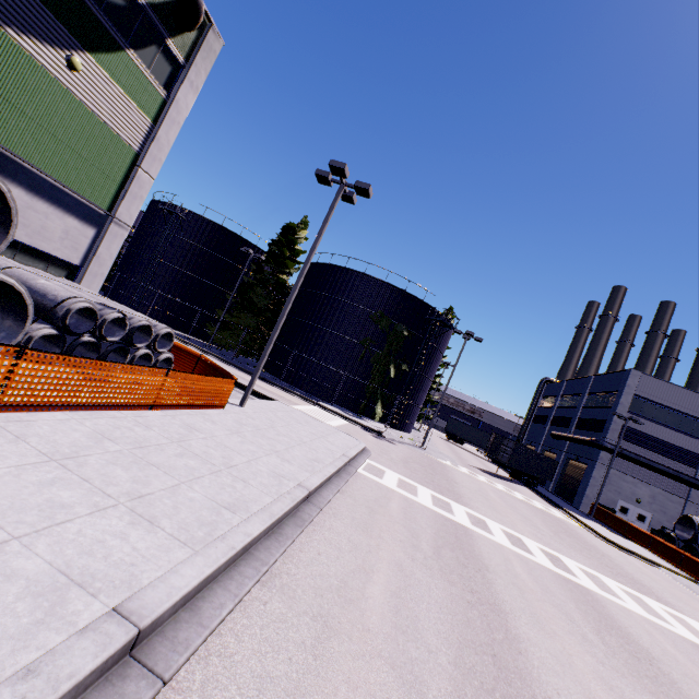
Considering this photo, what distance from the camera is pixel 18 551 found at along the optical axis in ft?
10.7

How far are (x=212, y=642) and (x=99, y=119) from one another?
1751cm

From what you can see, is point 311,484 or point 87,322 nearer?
point 311,484

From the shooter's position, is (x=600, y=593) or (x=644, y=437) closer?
(x=600, y=593)

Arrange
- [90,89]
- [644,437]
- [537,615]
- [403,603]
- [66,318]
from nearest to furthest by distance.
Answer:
1. [403,603]
2. [537,615]
3. [66,318]
4. [90,89]
5. [644,437]

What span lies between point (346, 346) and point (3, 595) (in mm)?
29159

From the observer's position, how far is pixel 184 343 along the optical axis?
28578 mm

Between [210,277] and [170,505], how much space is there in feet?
119

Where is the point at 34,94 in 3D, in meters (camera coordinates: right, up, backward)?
(-10.34, 8.37, -11.47)

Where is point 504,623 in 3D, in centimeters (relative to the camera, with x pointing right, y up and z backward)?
(284, -503, -643)

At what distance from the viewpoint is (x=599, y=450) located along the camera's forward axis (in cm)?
3491

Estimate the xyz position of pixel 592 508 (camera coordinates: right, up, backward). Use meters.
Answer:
(23.31, -15.25, -33.53)

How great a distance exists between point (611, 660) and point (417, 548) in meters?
4.01

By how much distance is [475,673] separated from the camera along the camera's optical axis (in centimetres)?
475

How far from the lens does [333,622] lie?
4535mm

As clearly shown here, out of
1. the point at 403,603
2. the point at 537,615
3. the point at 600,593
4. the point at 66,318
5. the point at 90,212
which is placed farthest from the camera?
the point at 90,212

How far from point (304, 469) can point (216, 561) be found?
16.8 feet

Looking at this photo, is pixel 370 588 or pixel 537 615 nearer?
pixel 370 588

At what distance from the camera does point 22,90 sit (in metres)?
11.2

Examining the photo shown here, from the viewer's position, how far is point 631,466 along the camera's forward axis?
34.1m

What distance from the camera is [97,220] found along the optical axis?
14.8 metres

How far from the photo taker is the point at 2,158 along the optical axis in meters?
11.4

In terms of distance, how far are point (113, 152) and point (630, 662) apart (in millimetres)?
22343
